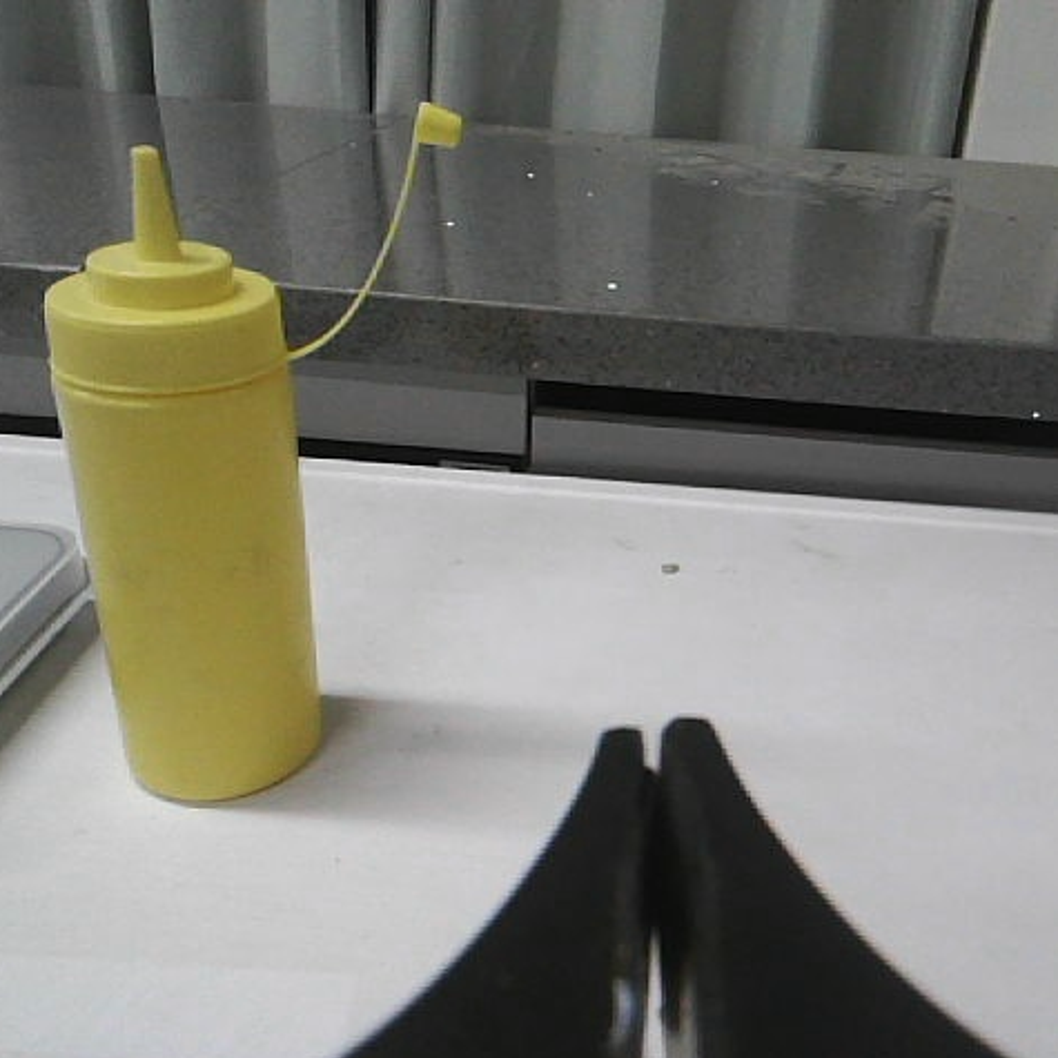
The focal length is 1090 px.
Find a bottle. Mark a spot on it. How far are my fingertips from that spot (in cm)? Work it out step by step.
Where the fingertips would meet: pixel (683, 809), depth ≈ 11.7 cm
Bottle: pixel (174, 395), depth ≈ 29.5 cm
Ahead = object depth − fingertip depth = 29.5 − 11.7 = 17.8 cm
Right of the fingertips ≈ -13.1 cm
Down from the fingertips ≈ -6.2 cm
Straight-line distance = √(ahead² + right² + down²) = √(17.8² + (-13.1)² + (-6.2)²) = 23.0 cm
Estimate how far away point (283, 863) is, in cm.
33.8
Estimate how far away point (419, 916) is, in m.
0.324
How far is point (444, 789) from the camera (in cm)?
37.2
